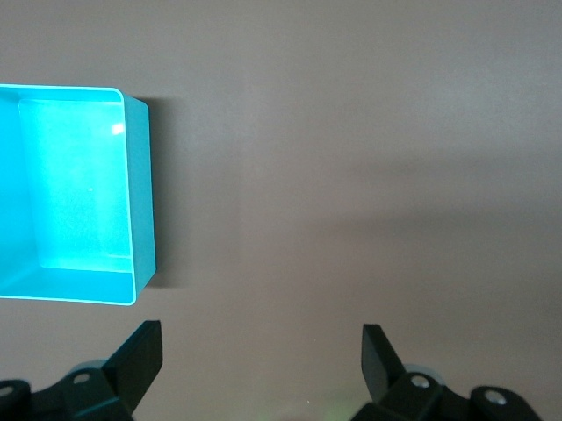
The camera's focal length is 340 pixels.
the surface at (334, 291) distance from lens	24 in
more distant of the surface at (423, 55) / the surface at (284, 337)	The surface at (284, 337)
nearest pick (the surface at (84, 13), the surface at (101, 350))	The surface at (84, 13)
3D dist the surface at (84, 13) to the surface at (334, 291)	24 in
